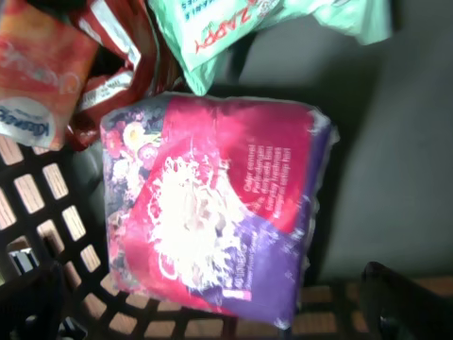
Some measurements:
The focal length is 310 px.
offset from gripper axis to the pink-and-purple packet at (215, 161): Right: 3 millimeters, up: 9 millimeters.
fingertips to the teal packet at (203, 25): 121 millimeters.
in-plane offset from the gripper axis to the orange packet at (29, 76): Left: 100 millimeters, up: 45 millimeters.
